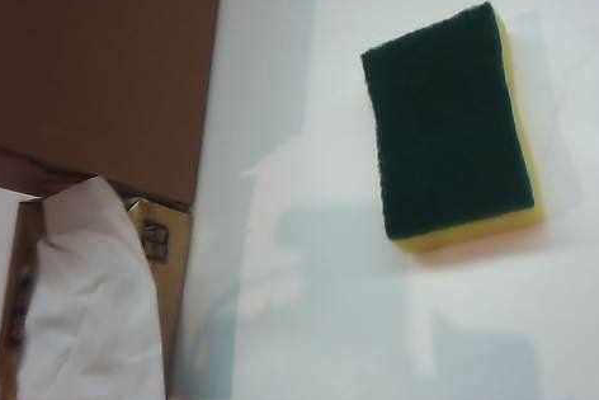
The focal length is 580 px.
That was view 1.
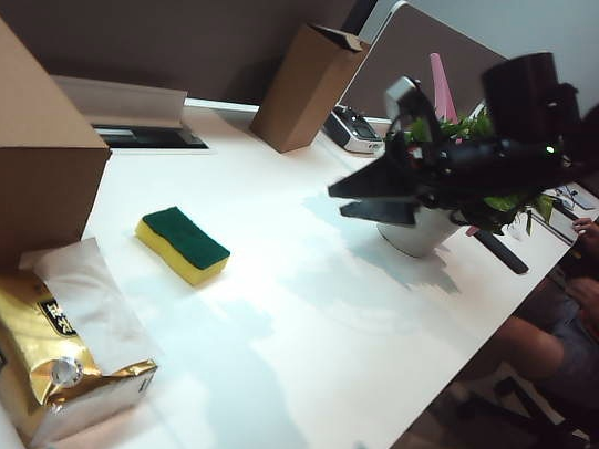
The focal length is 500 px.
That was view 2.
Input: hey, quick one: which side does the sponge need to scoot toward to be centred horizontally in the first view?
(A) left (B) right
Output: (A) left
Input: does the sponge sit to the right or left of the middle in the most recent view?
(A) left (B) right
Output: (A) left
